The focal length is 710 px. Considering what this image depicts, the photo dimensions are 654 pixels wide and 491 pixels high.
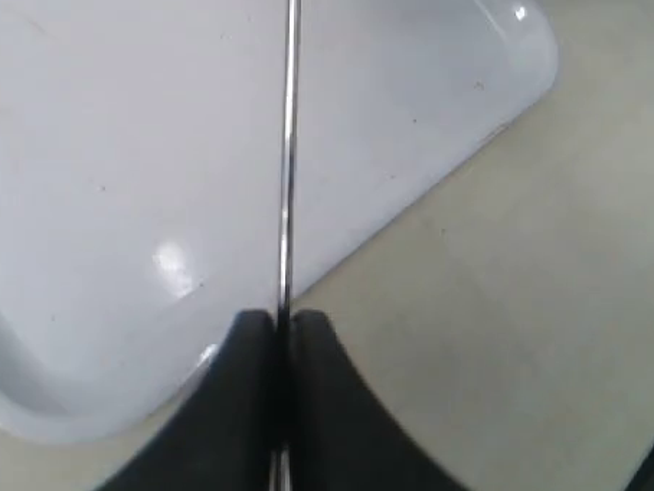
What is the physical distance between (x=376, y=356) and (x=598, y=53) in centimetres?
18.8

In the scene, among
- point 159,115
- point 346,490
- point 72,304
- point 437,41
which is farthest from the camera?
point 437,41

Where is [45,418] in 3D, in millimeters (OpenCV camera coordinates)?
(-70, 43, 177)

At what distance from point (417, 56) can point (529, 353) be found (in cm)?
11.8

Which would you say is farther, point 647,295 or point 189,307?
point 647,295

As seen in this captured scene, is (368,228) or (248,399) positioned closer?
(248,399)

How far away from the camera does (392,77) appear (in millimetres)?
268

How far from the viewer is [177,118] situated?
0.221 m

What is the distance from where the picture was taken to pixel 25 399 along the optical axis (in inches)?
6.99

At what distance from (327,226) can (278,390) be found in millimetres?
135

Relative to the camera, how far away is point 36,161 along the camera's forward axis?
0.198 metres

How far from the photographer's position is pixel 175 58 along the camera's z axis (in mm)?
226

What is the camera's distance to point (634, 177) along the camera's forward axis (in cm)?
31.5

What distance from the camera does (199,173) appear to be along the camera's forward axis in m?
0.220

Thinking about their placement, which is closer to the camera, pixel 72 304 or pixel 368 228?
pixel 72 304

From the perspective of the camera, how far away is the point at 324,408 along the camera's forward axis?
88 mm

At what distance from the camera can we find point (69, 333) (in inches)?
7.53

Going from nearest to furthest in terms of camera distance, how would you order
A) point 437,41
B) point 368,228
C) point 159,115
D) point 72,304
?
point 72,304, point 159,115, point 368,228, point 437,41

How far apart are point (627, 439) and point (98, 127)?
214 millimetres

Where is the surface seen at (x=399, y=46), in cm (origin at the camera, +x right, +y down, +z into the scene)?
(2.9, -7.7, 27.3)

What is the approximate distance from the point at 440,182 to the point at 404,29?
0.064 metres

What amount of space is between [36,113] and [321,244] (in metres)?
0.097

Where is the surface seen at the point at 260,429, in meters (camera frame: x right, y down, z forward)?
(-0.008, 0.021, 0.084)
